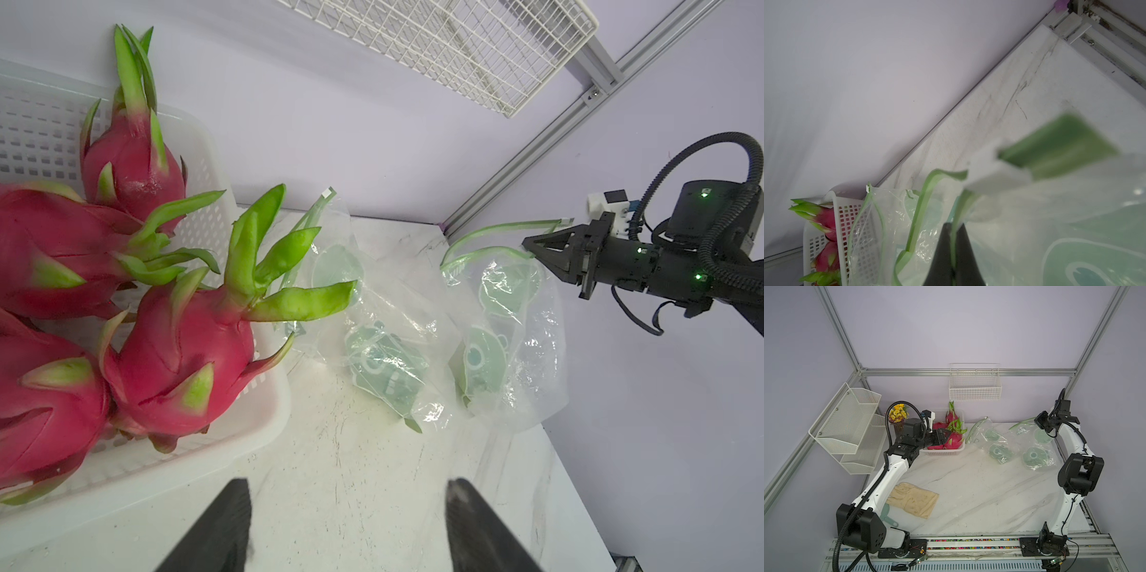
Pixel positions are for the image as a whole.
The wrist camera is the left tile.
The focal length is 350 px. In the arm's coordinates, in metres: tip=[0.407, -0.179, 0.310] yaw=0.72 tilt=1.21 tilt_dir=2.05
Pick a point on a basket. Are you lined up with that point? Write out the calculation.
Basket: at (263, 426)
Going straight down, the gripper lands at: (167, 563)
Error right in the image ~ 0.029 m
Error up in the image ~ 0.082 m
Image right, in the arm's axes = (cos(yaw), sin(yaw)) = (cos(0.72), sin(0.72)) = (0.752, 0.659)
Image up, in the arm's axes = (-sin(yaw), cos(yaw)) = (-0.659, 0.752)
Move = error right * image right + error up * image up = 0.029 * (0.752, 0.659) + 0.082 * (-0.659, 0.752) = (-0.032, 0.081) m
Target = tip + move = (0.407, -0.179) + (-0.032, 0.081) = (0.375, -0.098) m
Length of the move = sqrt((-0.032)**2 + 0.081**2) = 0.087 m
Lined up (within 0.02 m)? 0.087 >= 0.02, so no
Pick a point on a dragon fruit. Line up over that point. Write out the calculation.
Dragon fruit: at (183, 361)
Going straight down, the gripper lands at: (167, 563)
Error right in the image ~ -0.043 m, after correcting for the viewing angle (in raw pixels, the point is right of the landing spot)
Error up in the image ~ 0.098 m
Image right, in the arm's axes = (cos(yaw), sin(yaw)) = (cos(0.72), sin(0.72)) = (0.752, 0.659)
Image up, in the arm's axes = (-sin(yaw), cos(yaw)) = (-0.659, 0.752)
Move = error right * image right + error up * image up = -0.043 * (0.752, 0.659) + 0.098 * (-0.659, 0.752) = (-0.097, 0.045) m
Target = tip + move = (0.407, -0.179) + (-0.097, 0.045) = (0.310, -0.134) m
Length of the move = sqrt((-0.097)**2 + 0.045**2) = 0.107 m
Lined up to begin with (within 0.02 m)? 0.107 >= 0.02, so no
